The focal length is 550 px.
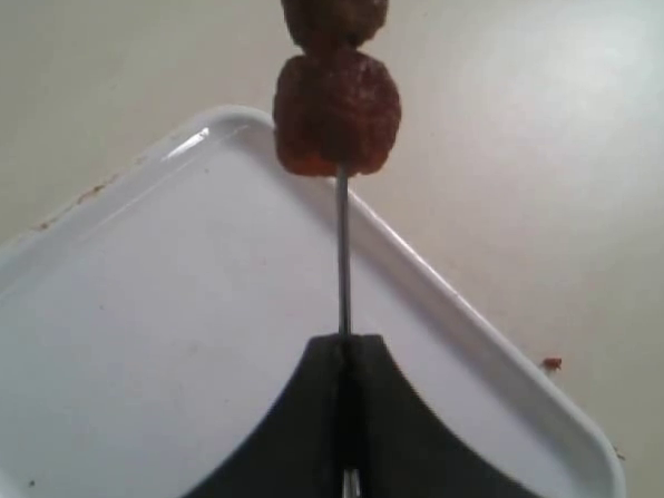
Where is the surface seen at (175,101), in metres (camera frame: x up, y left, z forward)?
(0.073, 0.077, 0.270)

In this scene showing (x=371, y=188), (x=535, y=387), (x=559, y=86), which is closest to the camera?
(x=535, y=387)

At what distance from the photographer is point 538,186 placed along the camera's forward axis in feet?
1.015

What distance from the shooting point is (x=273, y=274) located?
249 millimetres

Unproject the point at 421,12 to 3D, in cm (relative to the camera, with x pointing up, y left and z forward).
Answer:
(14.6, -5.5, 33.5)

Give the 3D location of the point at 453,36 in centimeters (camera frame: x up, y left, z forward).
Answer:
(13.1, -7.5, 33.5)

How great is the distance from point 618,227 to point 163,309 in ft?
0.821

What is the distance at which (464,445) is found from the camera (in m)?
0.077

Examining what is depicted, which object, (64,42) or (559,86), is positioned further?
(559,86)

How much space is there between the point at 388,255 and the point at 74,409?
0.147 meters

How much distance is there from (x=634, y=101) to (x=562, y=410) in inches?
8.48

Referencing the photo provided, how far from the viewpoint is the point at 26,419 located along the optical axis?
0.206 metres

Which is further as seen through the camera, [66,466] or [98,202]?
[98,202]

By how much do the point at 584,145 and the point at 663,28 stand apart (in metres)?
0.143

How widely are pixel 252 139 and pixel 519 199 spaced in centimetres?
14.9

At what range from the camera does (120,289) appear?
230 millimetres

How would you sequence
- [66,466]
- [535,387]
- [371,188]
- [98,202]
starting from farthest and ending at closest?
1. [371,188]
2. [535,387]
3. [98,202]
4. [66,466]

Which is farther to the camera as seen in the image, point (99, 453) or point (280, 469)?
point (99, 453)

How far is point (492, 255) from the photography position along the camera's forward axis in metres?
0.285

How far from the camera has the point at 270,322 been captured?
9.50 inches

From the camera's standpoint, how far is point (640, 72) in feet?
1.202

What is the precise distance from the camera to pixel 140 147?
0.839 feet

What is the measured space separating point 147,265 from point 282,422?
170 millimetres
